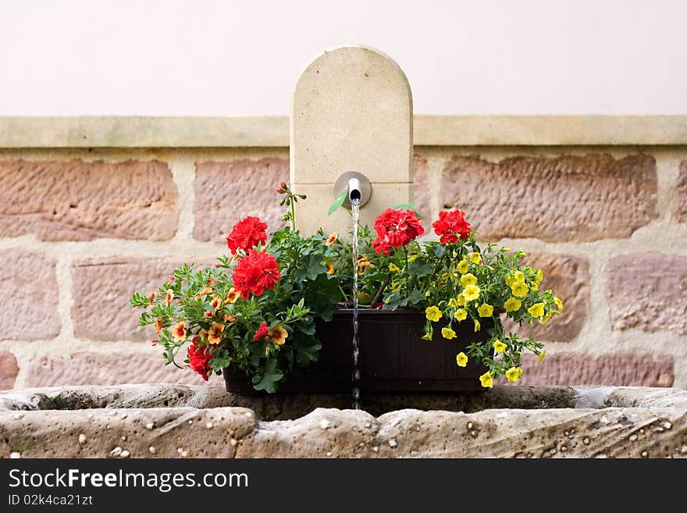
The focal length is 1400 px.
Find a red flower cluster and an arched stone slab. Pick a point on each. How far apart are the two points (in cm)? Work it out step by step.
Red flower cluster: at (396, 229), depth ≈ 267.5 cm
Arched stone slab: at (350, 133), depth ≈ 293.8 cm
Difference in the image plane ≈ 22.3 cm
Depth difference = 293.8 − 267.5 = 26.3 cm
Straight-line distance = √(difference in the image plane² + depth difference²) = √(22.3² + 26.3²) = 34.5 cm
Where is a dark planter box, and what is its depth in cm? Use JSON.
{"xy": [382, 358], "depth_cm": 269.8}
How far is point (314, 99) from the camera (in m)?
2.935
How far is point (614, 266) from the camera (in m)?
3.543
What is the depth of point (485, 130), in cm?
352.8
